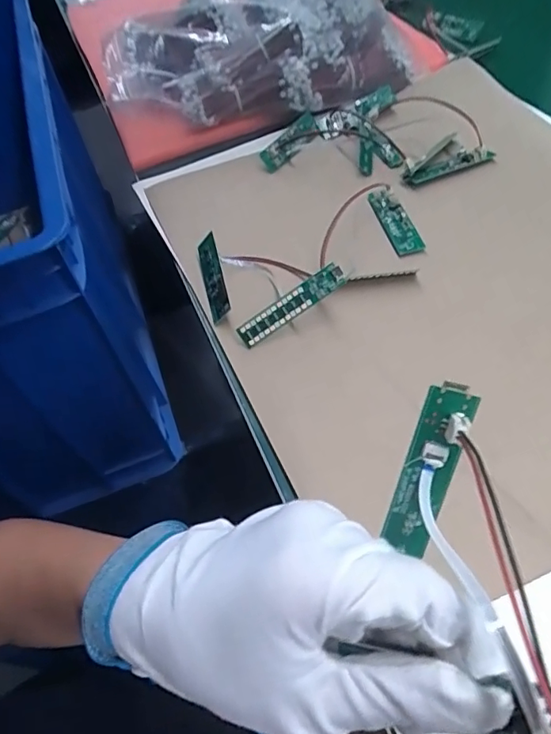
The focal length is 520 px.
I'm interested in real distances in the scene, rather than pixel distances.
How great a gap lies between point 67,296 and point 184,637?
0.736 feet

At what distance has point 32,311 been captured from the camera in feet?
1.035

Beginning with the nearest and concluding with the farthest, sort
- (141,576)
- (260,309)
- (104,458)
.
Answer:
(141,576) < (260,309) < (104,458)

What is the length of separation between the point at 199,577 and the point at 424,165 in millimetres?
433

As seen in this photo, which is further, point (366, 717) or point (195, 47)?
point (195, 47)

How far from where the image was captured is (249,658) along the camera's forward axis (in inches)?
5.99

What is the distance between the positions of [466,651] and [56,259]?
10.80 inches

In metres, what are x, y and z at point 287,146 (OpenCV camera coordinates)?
(0.012, -0.211, 0.497)

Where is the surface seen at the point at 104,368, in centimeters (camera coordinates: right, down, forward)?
(-12.5, 0.1, 37.8)

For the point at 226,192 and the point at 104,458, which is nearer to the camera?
the point at 104,458

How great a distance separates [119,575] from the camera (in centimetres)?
19.8

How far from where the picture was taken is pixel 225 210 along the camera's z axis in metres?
0.546

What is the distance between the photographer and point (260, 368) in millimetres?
374

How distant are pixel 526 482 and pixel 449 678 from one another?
6.79 inches

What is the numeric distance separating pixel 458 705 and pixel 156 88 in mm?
597

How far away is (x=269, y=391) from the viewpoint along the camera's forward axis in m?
0.380

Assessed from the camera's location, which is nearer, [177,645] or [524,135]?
[177,645]

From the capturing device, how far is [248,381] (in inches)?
14.85

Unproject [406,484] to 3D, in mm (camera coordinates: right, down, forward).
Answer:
(47, 42, 185)

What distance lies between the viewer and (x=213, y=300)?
0.392 m

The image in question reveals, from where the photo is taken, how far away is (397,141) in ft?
1.636

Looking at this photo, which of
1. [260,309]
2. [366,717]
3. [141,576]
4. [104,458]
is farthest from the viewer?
[104,458]

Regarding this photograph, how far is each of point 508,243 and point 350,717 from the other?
352 mm
